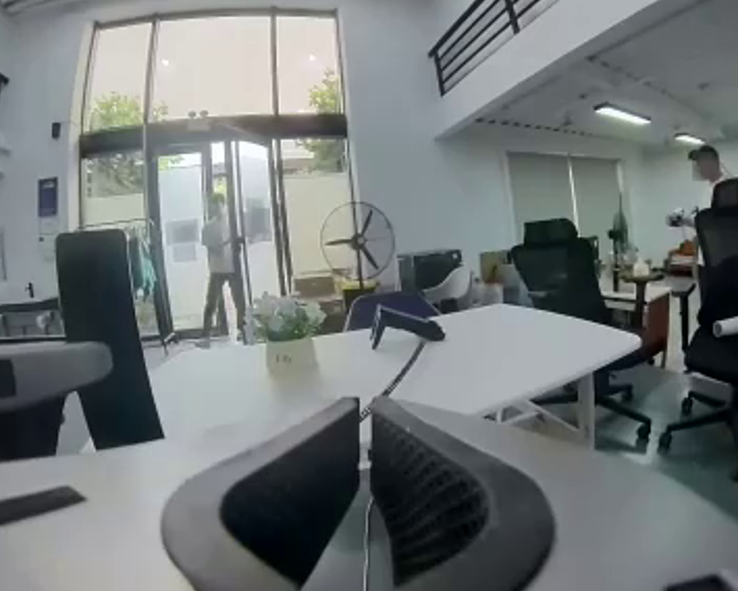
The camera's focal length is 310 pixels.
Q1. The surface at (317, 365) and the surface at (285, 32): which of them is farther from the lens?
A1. The surface at (285, 32)

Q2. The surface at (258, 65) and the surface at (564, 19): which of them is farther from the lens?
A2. The surface at (258, 65)

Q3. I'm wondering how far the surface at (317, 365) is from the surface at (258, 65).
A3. ~13.6 ft

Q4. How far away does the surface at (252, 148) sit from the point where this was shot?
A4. ~11.2 ft

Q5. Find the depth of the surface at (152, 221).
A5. ~10.5 ft

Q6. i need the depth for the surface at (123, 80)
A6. ~9.2 ft

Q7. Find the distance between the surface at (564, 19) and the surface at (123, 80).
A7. ~15.9 ft

